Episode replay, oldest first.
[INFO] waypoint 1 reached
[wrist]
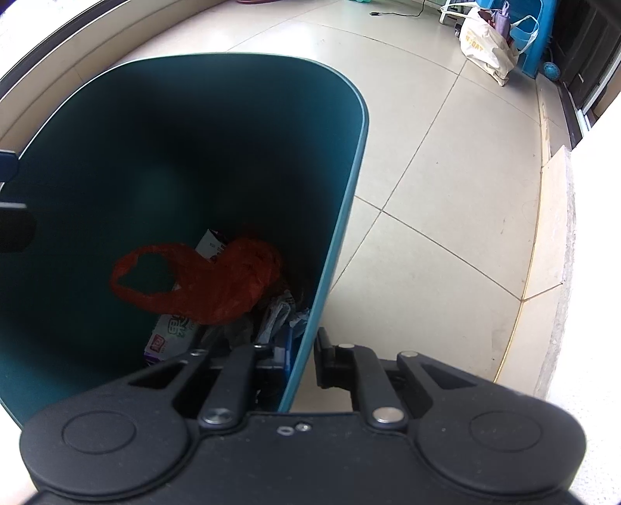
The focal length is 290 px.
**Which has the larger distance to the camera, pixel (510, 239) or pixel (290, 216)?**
pixel (510, 239)

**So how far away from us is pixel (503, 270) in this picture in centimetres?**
39.4

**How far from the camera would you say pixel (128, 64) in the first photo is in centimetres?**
14.1

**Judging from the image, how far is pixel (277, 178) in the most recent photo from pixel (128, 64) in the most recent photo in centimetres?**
15.6

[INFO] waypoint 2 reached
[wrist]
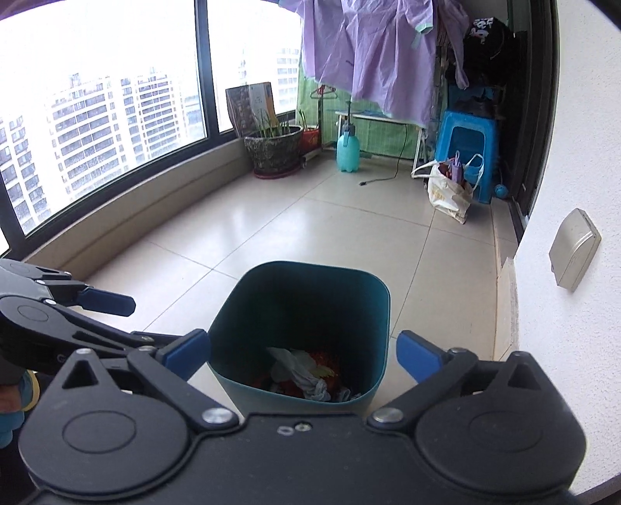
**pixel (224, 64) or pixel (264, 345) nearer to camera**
pixel (264, 345)

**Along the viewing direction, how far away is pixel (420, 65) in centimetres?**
98.0

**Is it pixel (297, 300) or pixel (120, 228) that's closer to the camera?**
pixel (297, 300)

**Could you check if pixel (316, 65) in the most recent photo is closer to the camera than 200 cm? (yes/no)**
Yes.

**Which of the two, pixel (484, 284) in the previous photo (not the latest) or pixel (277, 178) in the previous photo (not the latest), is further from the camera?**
pixel (484, 284) in the previous photo (not the latest)

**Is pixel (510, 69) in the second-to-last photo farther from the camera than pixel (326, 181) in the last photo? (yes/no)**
No.

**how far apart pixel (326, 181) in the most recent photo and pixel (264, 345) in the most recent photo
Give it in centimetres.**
107.9

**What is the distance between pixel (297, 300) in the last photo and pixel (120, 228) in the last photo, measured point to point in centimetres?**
90.0

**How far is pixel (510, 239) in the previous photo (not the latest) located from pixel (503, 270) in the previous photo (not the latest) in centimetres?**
6.9

